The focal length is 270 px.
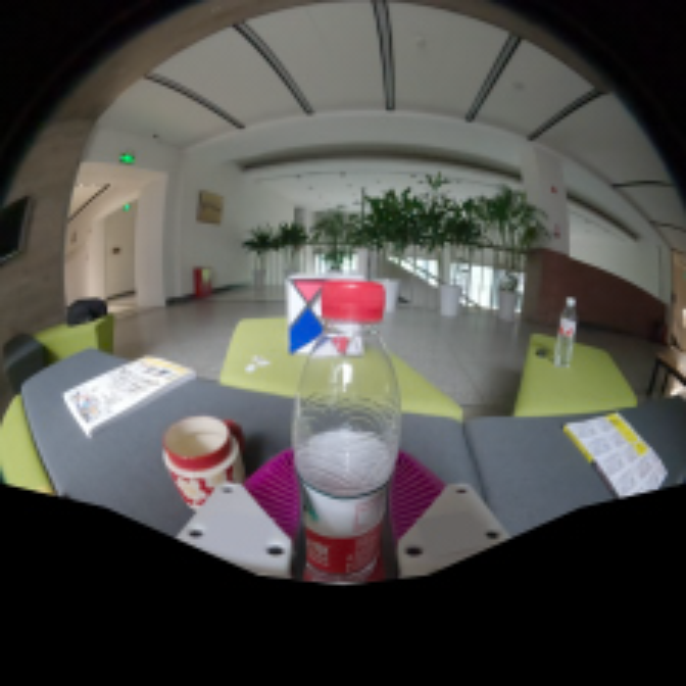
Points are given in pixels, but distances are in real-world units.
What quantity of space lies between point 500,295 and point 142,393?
13.399 ft

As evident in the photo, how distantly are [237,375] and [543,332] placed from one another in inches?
144.23

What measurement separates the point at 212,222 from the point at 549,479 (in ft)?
19.609

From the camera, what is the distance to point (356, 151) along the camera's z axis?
444.4cm

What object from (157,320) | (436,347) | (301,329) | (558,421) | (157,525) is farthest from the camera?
(157,320)

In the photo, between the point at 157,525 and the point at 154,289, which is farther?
the point at 154,289

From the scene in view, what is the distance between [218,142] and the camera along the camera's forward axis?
132.92 inches

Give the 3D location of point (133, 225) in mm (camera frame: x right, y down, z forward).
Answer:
(-6507, -3625, 5650)

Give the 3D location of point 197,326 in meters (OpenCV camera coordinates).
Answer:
(-1.610, -0.177, 2.650)

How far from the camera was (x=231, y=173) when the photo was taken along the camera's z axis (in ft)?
15.650

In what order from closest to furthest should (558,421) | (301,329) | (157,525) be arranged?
(157,525), (558,421), (301,329)

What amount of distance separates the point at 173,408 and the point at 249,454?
0.216 metres

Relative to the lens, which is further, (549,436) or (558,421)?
(558,421)

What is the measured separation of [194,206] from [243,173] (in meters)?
1.934

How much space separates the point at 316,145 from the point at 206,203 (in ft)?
8.100

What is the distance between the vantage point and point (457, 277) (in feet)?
16.629

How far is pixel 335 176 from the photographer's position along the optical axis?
19.958ft

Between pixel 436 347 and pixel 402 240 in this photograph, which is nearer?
pixel 436 347

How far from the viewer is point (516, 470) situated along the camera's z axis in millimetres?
297

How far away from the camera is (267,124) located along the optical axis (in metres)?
3.062

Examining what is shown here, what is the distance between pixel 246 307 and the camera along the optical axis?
3.700 meters

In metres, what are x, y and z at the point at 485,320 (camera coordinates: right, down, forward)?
(1.975, -0.309, 3.355)

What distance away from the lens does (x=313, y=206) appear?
771.5 centimetres
